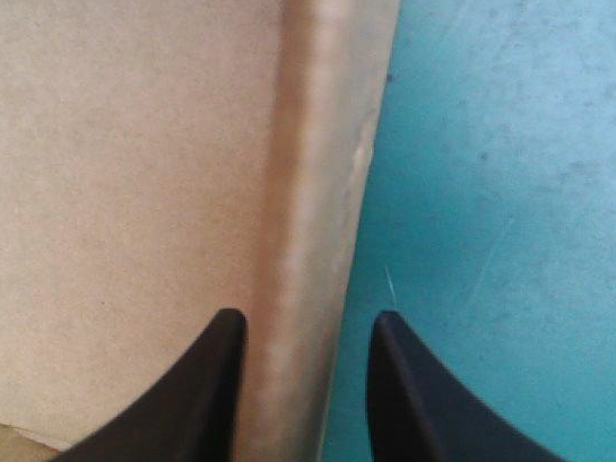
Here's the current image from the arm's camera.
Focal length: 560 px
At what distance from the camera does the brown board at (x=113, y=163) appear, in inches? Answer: Approx. 6.2 in.
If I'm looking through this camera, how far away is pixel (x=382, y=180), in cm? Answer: Approx. 14.8 cm.
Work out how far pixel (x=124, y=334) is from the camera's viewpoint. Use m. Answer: Approx. 0.175 m.
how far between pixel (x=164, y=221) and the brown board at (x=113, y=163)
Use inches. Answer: Approx. 0.9 in.
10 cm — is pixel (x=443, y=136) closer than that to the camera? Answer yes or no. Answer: No.
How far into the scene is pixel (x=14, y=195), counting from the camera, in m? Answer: Approx. 0.166 m.
